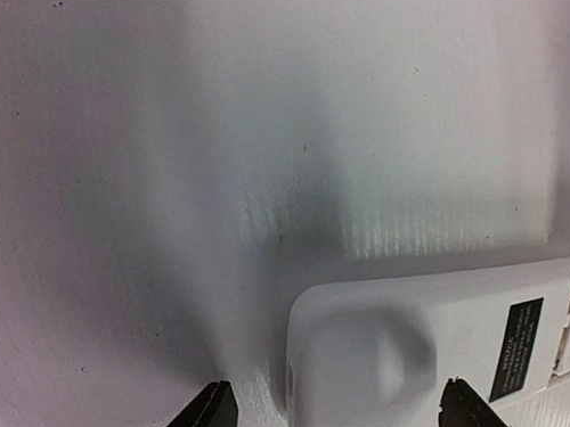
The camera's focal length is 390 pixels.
To bring the jaws onto the black label at 523,319 vertically in the wrist view, the gripper should travel 0.6 centimetres up.
The axial distance from the jaws to the black label at 523,319 is 2.4 centimetres.
Compared with the fingertips, the black label at 523,319 sits off to the side by 6.1 centimetres right.
